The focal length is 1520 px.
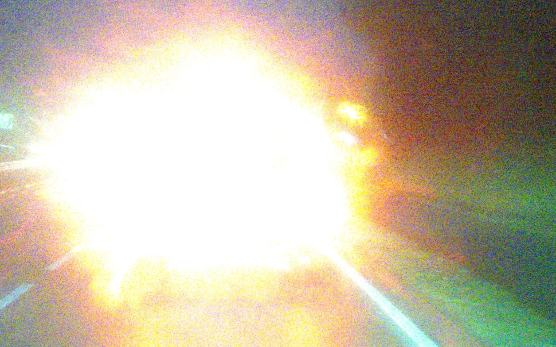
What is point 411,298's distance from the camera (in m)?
14.2

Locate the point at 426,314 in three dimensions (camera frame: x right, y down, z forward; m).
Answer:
(1.24, 1.17, 12.68)

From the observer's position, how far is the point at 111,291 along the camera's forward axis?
14.3 metres

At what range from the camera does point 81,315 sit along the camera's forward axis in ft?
41.0

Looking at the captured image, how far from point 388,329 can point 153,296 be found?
121 inches

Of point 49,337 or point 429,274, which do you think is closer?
point 49,337

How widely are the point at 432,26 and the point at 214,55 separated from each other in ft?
141

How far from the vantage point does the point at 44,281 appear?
15734 mm

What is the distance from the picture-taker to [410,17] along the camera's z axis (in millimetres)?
68351

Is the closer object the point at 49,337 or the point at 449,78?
the point at 49,337

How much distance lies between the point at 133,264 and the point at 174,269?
395 mm

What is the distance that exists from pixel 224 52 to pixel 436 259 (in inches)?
154

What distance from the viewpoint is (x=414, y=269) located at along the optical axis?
1622cm

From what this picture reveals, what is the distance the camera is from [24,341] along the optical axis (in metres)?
10.9

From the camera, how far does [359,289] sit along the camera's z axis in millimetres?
14793

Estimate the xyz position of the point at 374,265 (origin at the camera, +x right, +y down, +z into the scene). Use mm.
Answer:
(1131, 1072, 17708)

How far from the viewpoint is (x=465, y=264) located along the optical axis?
16.3 meters

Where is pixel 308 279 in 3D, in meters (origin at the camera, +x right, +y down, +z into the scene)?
(0.29, 1.00, 14.42)

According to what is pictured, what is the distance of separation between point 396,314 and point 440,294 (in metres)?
0.70

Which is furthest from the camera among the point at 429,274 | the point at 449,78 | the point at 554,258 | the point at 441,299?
the point at 449,78

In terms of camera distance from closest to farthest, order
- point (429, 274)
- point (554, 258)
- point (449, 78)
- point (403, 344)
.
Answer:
point (403, 344) → point (429, 274) → point (554, 258) → point (449, 78)

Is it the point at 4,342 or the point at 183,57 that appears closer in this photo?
the point at 4,342

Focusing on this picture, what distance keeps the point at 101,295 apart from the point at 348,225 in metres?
2.41
